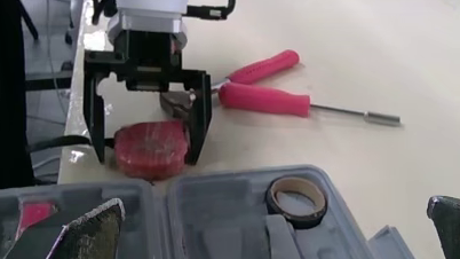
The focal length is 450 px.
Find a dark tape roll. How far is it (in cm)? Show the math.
Position in the image: (293, 185)
Endpoints: (270, 185), (323, 216)
Apparent span = √((323 - 270)² + (216 - 185)²) = 61 px
True span ≈ 4.4 cm
Distance = focal length × true span / apparent span = 450 × 4.4 / 61 = 32.5 cm
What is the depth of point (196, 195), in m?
0.312
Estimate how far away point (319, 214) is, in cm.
30.9
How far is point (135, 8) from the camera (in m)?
0.311
